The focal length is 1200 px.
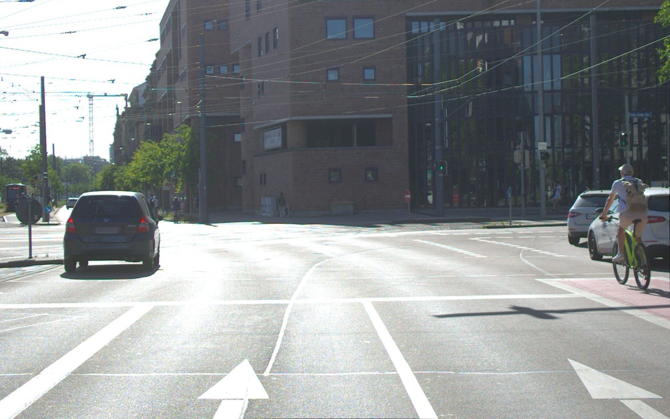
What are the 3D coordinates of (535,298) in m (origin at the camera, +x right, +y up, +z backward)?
(2.79, -1.27, -16.46)

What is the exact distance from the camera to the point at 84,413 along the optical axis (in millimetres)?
8140

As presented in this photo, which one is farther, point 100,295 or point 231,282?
point 231,282

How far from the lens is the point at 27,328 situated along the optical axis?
13.1 meters

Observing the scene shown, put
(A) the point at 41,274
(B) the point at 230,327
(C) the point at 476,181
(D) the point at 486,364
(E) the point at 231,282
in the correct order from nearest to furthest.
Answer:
(D) the point at 486,364
(B) the point at 230,327
(E) the point at 231,282
(A) the point at 41,274
(C) the point at 476,181

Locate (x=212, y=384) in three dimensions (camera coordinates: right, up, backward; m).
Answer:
(-0.94, -1.39, -9.33)

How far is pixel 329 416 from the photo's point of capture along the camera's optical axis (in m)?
7.97

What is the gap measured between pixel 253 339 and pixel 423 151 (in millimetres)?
67879

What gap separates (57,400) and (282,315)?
19.2ft

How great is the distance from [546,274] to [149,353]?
11.4 m

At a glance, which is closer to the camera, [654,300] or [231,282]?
[654,300]

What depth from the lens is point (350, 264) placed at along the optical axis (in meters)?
24.3

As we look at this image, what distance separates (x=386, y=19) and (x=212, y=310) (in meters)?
65.3

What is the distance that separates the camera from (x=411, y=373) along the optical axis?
9.83 m

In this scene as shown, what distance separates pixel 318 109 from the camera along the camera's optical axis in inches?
3104

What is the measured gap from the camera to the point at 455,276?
804 inches

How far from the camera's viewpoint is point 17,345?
11.7m

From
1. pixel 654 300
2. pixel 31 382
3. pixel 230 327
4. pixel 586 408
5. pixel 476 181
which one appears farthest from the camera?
pixel 476 181

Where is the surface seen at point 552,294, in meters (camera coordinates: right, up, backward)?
(3.12, -1.26, -17.01)

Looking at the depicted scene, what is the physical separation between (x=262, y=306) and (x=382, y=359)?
493 cm

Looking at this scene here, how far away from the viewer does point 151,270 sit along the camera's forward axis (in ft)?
73.0

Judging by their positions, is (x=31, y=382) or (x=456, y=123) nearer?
(x=31, y=382)

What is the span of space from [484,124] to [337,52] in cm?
1070
